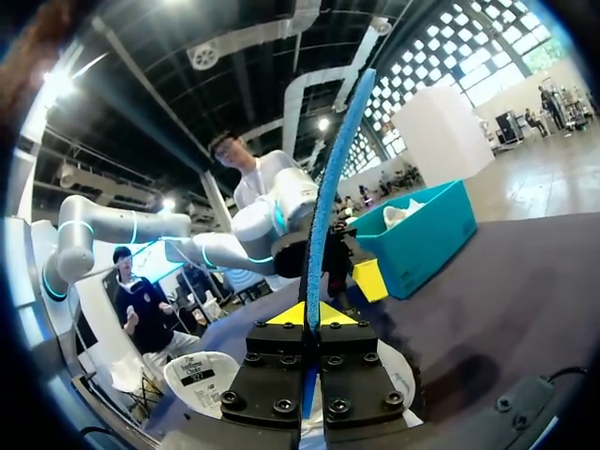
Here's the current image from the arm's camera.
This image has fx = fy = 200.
quick check: pixel column 361, row 339 or pixel column 389, row 84 closer to cam? Answer in a sentence.
For pixel column 361, row 339 versus pixel column 389, row 84, closer to the camera is pixel column 361, row 339.
Is pixel column 307, row 71 nearer than 2 meters to the camera or not? Write 1 for yes and 0 for no.
0
how about pixel column 448, row 225, is it farther than 0.59 meters from the camera
Write 1 for yes and 0 for no.
0
How much farther into the scene does pixel column 205, row 165 lie than pixel column 234, row 79? Answer in a sentence.
In this image, pixel column 205, row 165 is behind pixel column 234, row 79 by roughly 2.24 meters.
camera to pixel column 380, row 391 distance pls
Answer in a sentence.
Seen from the camera, pixel column 380, row 391 lies at a depth of 0.05 meters.
